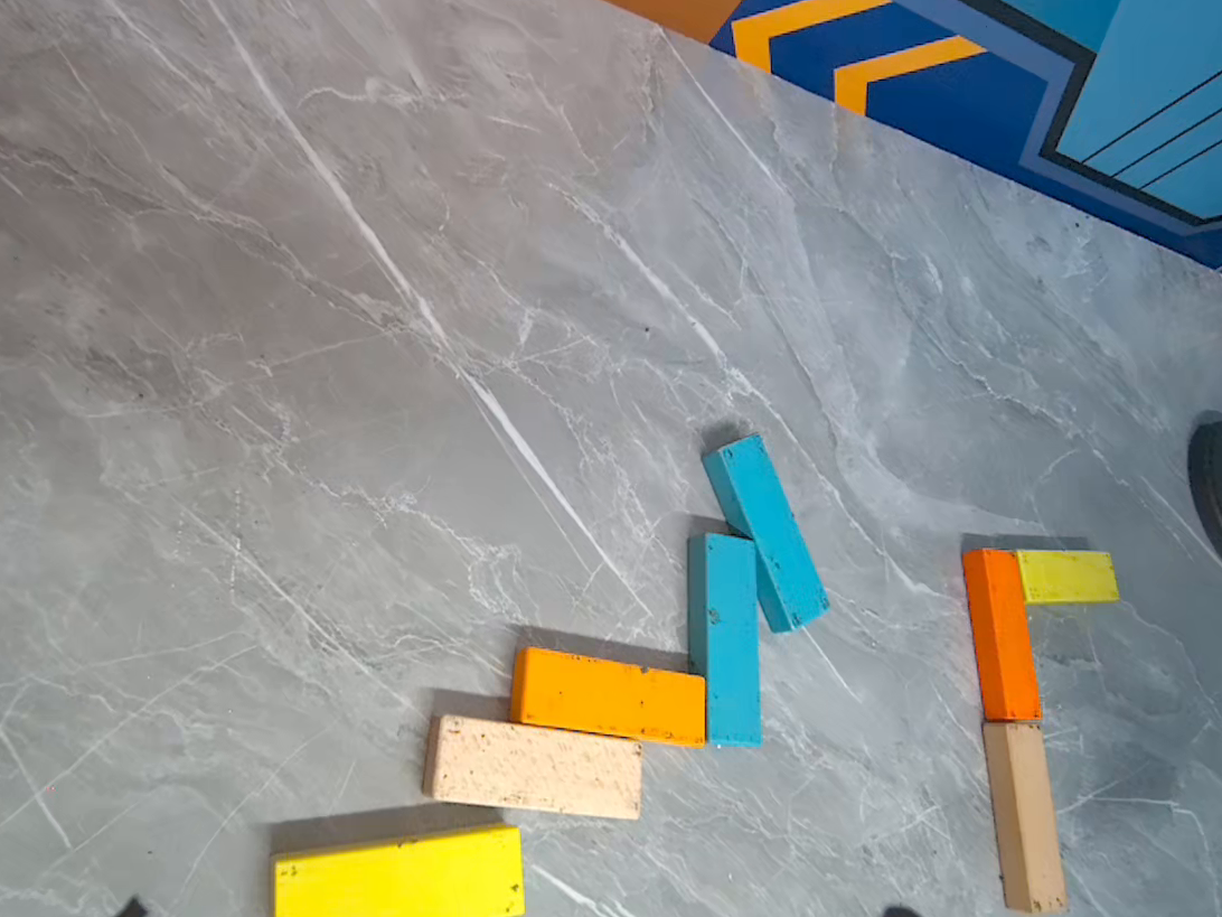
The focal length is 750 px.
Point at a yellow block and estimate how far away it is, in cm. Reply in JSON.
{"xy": [351, 895], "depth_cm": 25.3}
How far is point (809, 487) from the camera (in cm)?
40.0
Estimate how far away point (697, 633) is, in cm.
34.4
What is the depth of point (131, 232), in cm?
28.7
